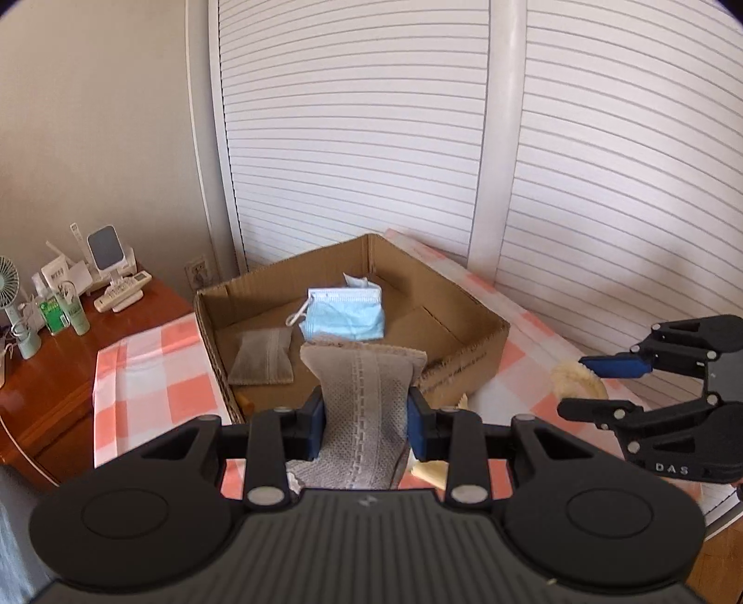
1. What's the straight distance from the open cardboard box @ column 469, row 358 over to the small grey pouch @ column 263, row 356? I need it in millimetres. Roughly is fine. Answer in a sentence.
My estimate is 201 millimetres.
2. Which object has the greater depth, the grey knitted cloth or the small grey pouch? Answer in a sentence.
The small grey pouch is deeper.
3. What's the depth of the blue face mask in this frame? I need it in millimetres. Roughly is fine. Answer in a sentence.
Its depth is about 374 millimetres.
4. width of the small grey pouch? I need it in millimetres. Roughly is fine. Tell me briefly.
Around 55 millimetres across.
